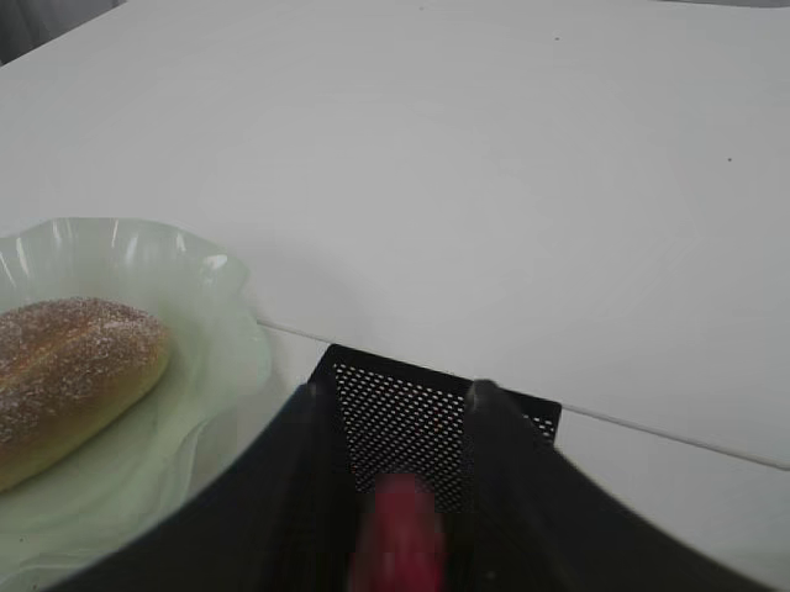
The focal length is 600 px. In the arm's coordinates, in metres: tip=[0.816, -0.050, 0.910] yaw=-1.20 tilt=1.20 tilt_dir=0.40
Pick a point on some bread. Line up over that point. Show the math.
Bread: pixel (69, 369)
Where the gripper would land: below the image
Offset right in the image ≈ -0.145 m
Offset up in the image ≈ 0.092 m
Image right, in the arm's axes = (cos(yaw), sin(yaw)) = (cos(-1.20), sin(-1.20)) = (0.362, -0.932)
Image up, in the arm's axes = (-sin(yaw), cos(yaw)) = (0.932, 0.362)
Move = offset right · image right + offset up · image up = -0.145 · (0.362, -0.932) + 0.092 · (0.932, 0.362) = (0.033, 0.168) m
New position = tip + move = (0.816, -0.050) + (0.033, 0.168) = (0.849, 0.118) m
Length of the move = √(0.033² + 0.168²) = 0.171 m
Lined up before moving (within 0.02 m)? 0.171 ≥ 0.02, so no
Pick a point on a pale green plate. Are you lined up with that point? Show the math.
Pale green plate: pixel (210, 358)
Where the gripper would land: below the image
Offset right in the image ≈ -0.099 m
Offset up in the image ≈ 0.122 m
Image right, in the arm's axes = (cos(yaw), sin(yaw)) = (cos(-1.20), sin(-1.20)) = (0.362, -0.932)
Image up, in the arm's axes = (-sin(yaw), cos(yaw)) = (0.932, 0.362)
Move = offset right · image right + offset up · image up = -0.099 · (0.362, -0.932) + 0.122 · (0.932, 0.362) = (0.078, 0.136) m
New position = tip + move = (0.816, -0.050) + (0.078, 0.136) = (0.894, 0.086) m
Length of the move = √(0.078² + 0.136²) = 0.157 m
Lined up (within 0.02 m)? 0.157 ≥ 0.02, so no
